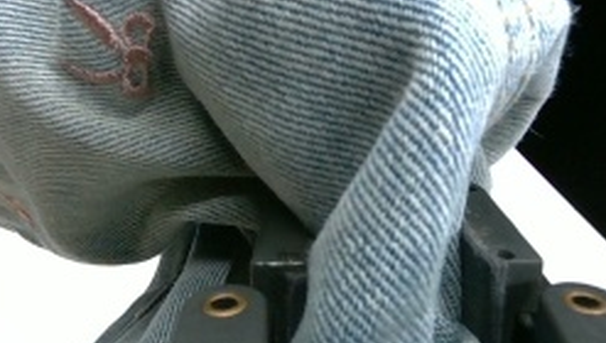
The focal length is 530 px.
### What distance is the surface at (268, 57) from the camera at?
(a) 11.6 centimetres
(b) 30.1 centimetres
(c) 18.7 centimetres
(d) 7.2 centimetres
(d)

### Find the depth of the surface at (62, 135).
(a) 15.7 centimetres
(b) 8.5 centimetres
(b)

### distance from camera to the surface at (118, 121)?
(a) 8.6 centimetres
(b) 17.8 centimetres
(a)

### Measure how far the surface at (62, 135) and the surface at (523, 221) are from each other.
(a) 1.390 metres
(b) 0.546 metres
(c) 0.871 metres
(b)

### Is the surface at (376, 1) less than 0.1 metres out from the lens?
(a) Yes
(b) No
(a)

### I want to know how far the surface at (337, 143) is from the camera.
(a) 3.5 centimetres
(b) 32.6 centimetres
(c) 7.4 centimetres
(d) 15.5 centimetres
(c)

